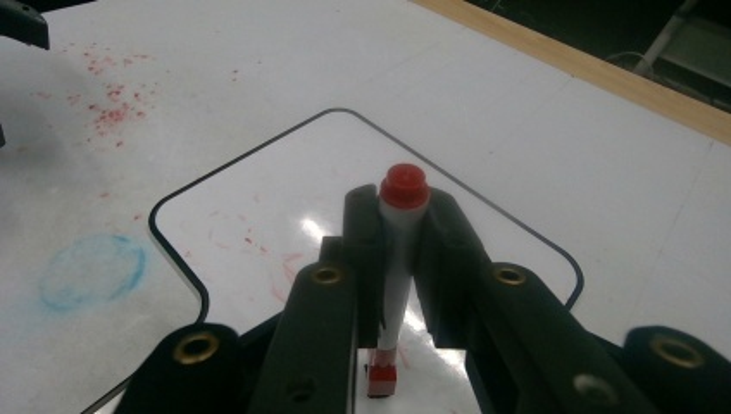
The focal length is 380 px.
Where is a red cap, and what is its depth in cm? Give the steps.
Location: (404, 188)
Edge pixels: (381, 186), (428, 186)
Apparent size = 428 - 381 = 47 px
Physical size ≈ 1.1 cm
Depth = focal length · physical size / apparent size = 380 · 1.1 / 47 = 8.9 cm
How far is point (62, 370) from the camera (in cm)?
16.3
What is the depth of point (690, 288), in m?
0.213
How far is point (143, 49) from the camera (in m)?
0.325
